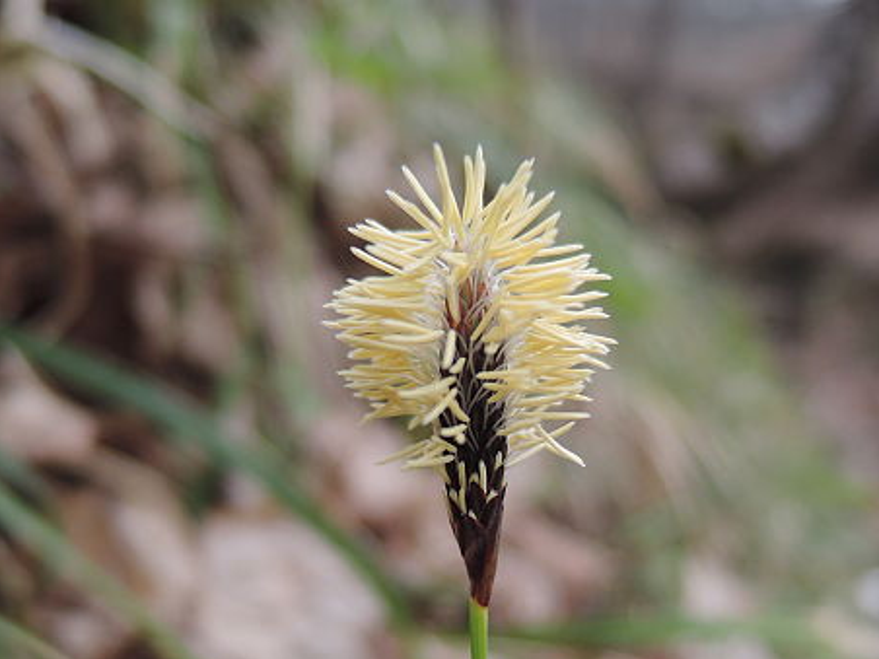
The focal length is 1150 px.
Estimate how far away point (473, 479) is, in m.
0.056
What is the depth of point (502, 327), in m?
0.056
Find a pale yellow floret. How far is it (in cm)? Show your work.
Position in the image: (504, 323)
Edge pixels: (438, 148), (492, 494)
Apparent size = sqrt((492 - 438)**2 + (494 - 148)**2) = 350 px
True size ~ 1.7 cm
Distance = focal length * true size / apparent size = 1150 * 1.7 / 350 = 5.6 cm
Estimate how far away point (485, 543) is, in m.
0.056
